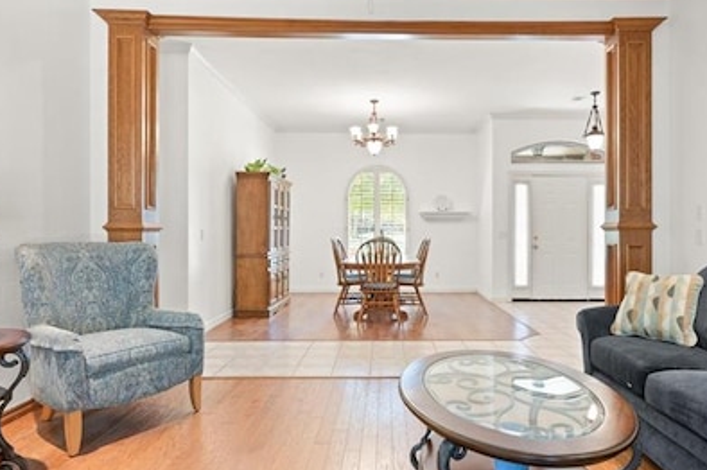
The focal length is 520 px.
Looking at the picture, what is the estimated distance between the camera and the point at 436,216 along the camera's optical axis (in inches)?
349

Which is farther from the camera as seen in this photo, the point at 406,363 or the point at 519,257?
the point at 519,257

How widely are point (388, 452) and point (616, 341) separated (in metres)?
1.34

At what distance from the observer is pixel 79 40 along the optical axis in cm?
378

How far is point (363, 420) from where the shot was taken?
289cm

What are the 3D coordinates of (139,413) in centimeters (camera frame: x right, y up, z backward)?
(-125, -106, -318)

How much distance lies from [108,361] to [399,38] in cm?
285

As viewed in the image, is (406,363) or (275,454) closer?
(275,454)

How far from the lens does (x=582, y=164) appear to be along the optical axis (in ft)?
25.6

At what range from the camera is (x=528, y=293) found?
7.86 m

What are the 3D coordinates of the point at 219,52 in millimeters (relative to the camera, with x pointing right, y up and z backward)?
(-1269, 1760, -5259)

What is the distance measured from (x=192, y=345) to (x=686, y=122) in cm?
351

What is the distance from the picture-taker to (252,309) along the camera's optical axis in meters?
6.55

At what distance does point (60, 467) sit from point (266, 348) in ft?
7.59

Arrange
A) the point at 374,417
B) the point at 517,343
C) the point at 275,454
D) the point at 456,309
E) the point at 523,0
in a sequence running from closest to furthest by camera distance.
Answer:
the point at 275,454 → the point at 374,417 → the point at 523,0 → the point at 517,343 → the point at 456,309

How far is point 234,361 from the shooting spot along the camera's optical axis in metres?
4.30

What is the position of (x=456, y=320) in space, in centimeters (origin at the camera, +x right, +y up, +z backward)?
(126, -103, -613)

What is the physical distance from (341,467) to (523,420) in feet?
3.59

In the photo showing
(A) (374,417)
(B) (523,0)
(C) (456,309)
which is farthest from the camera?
(C) (456,309)

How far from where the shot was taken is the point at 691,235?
332 centimetres

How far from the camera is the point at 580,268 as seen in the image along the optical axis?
783 cm

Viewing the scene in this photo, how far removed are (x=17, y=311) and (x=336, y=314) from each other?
12.5 ft

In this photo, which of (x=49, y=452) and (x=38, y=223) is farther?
(x=38, y=223)
